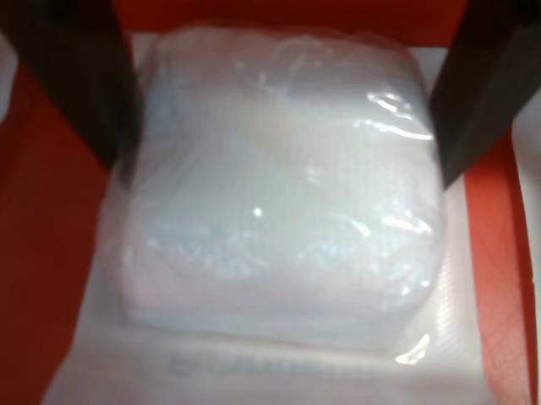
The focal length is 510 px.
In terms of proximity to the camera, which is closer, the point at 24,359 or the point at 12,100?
the point at 24,359

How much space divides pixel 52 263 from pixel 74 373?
0.070 ft

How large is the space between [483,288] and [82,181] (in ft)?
0.27

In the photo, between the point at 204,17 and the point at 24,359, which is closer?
the point at 24,359

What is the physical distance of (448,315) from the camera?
9.4cm

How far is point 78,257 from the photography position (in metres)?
0.10

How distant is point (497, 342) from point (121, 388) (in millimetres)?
66

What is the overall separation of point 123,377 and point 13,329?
23mm

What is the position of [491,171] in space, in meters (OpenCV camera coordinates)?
(0.045, -0.005, 0.105)

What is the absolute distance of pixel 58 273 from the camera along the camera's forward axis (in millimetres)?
99

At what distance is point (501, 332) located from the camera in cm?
9.3

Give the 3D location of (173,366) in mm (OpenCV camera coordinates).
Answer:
(-17, 29, 89)

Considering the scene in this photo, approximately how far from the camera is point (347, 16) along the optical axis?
0.11m

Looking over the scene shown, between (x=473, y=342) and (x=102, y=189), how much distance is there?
77 mm

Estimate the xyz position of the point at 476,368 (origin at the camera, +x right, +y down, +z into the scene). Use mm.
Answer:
(36, 30, 91)

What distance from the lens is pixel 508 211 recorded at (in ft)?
0.33

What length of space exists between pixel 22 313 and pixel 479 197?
90mm

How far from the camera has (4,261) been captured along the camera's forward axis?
10.0 centimetres

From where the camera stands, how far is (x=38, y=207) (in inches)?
4.11

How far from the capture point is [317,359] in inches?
3.52

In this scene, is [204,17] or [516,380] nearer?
[516,380]
